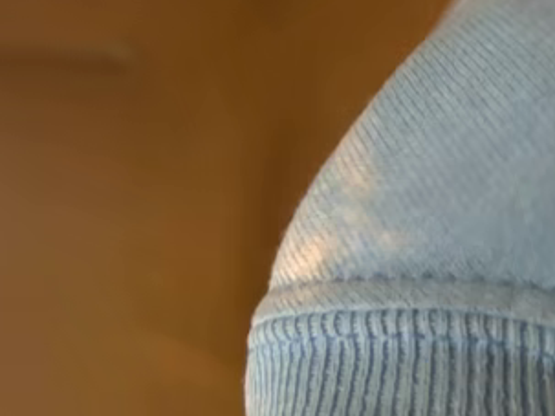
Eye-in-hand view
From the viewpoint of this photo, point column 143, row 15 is 0.665 m away.
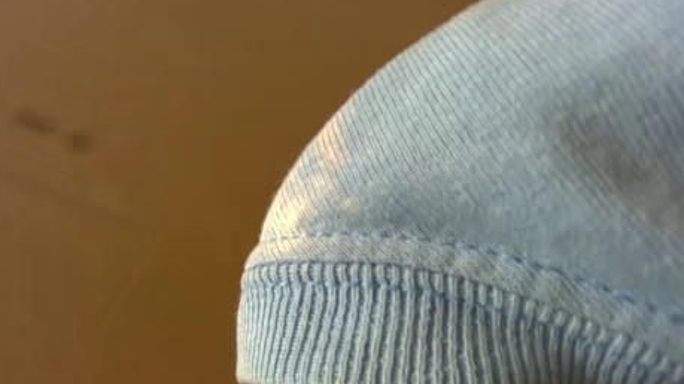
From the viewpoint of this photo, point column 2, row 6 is 0.229 m away.
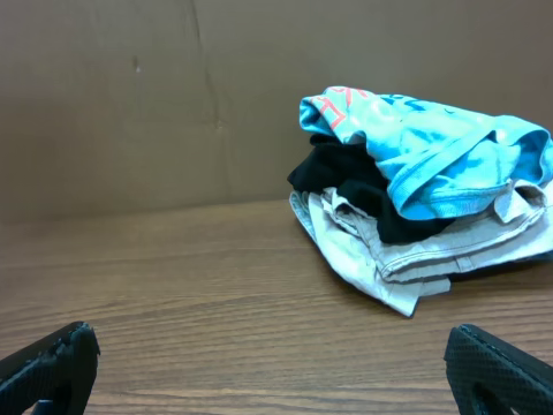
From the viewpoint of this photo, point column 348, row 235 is 0.398 m away.
